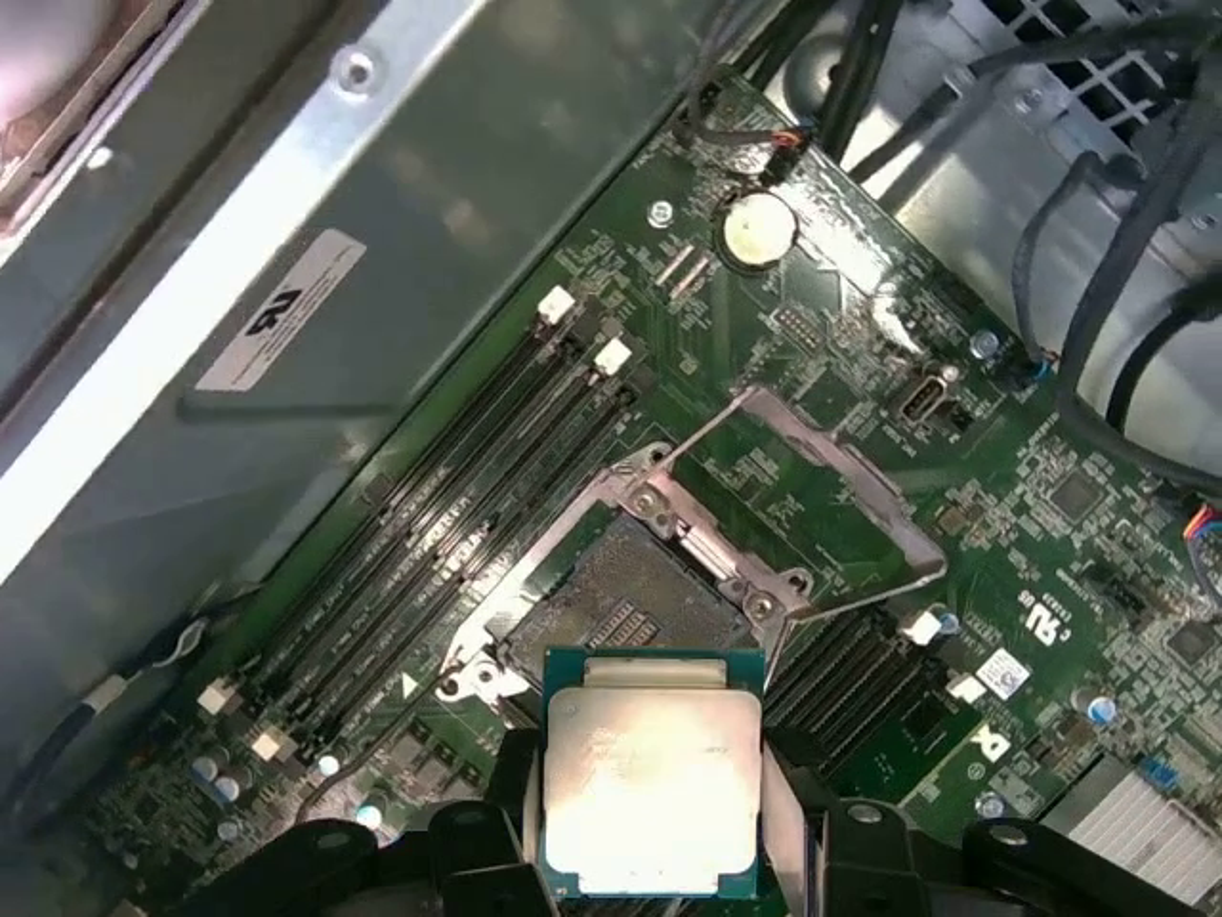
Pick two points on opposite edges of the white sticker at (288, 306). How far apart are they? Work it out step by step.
Actual size ≈ 3.0 cm
Edges: (220, 390), (347, 237)
Size in pixels = √((347 - 220)² + (390 - 237)²) = 199 px
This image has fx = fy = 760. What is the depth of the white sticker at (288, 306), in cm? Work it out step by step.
Distance = focal length × actual size / size in pixels = 760 × 3.0 / 199 = 11.5 cm
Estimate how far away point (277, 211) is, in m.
0.073
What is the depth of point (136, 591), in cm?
15.8
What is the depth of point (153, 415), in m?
0.078
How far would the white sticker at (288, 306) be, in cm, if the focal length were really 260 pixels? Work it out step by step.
Distance = focal length × actual size / size in pixels = 260 × 3.0 / 199 = 3.9 cm
